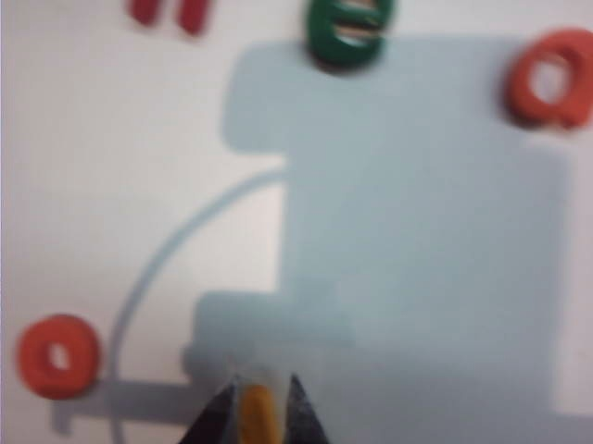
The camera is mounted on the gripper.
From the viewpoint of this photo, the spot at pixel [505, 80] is ten centimetres away.
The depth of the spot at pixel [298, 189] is eleven centimetres.
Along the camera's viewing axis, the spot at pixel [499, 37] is ten centimetres out.
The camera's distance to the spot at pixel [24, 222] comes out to twelve centimetres.
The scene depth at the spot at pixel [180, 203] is twelve centimetres.
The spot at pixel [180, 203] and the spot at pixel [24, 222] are five centimetres apart.
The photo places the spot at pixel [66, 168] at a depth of twelve centimetres.
